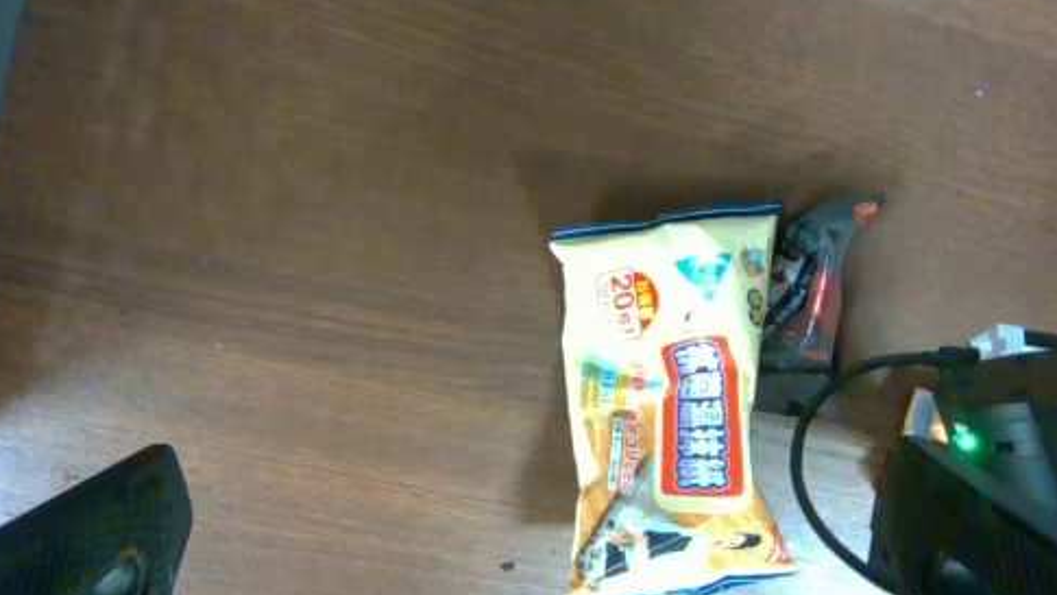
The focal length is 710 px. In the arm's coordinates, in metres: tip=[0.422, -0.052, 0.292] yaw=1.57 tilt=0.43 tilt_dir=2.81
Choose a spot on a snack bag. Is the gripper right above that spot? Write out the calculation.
Snack bag: at (676, 541)
Going straight down, the gripper lands at: (458, 265)
Gap right in the image ~ 0.110 m
Gap up in the image ~ -0.136 m
Image right, in the arm's axes = (cos(yaw), sin(yaw)) = (cos(1.57), sin(1.57)) = (0.001, 1.000)
Image up, in the arm's axes = (-sin(yaw), cos(yaw)) = (-1.000, 0.001)
Move = gap right * image right + gap up * image up = 0.110 * (0.001, 1.000) + (-0.136) * (-1.000, 0.001) = (0.136, 0.110) m
Target = tip + move = (0.422, -0.052) + (0.136, 0.110) = (0.558, 0.058) m
Length of the move = sqrt(0.136**2 + 0.110**2) = 0.175 m
Lined up (within 0.02 m)? 0.175 >= 0.02, so no
